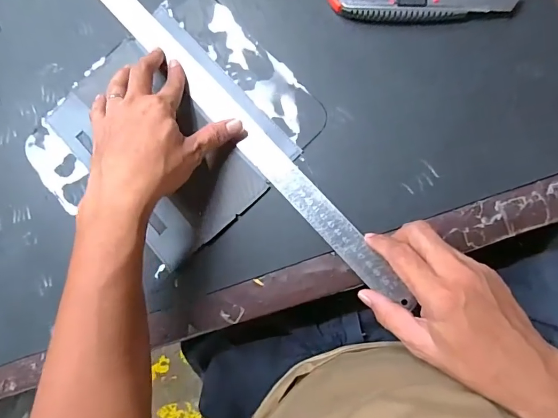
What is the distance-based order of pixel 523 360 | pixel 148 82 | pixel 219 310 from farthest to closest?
pixel 219 310
pixel 148 82
pixel 523 360

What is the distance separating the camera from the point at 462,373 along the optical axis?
29.4 centimetres

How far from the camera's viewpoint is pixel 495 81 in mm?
360

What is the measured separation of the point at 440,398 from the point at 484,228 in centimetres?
15.2

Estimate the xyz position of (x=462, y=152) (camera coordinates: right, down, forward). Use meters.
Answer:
(0.168, -0.052, 0.362)

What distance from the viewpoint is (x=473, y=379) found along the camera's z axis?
0.954 feet

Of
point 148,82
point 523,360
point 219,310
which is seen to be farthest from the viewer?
point 219,310

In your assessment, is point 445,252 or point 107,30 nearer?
point 445,252

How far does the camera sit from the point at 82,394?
0.885ft

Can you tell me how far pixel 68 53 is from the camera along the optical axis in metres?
0.409

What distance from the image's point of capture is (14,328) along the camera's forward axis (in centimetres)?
41.2

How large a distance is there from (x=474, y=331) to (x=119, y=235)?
10.36 inches

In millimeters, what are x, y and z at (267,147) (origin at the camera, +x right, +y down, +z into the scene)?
(-12, -61, 381)

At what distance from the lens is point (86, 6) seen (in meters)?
0.410

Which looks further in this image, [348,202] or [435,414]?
[348,202]

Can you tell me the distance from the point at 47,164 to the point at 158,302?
196 millimetres

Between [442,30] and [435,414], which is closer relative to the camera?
[435,414]

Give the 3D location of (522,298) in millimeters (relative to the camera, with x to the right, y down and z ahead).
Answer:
(252, 93, 420)

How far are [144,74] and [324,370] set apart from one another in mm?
331

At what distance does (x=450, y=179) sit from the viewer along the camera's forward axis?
360 mm

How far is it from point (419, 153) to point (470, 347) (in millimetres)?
170

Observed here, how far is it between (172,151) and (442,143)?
24.4cm

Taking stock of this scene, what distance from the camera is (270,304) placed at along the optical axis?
378 mm
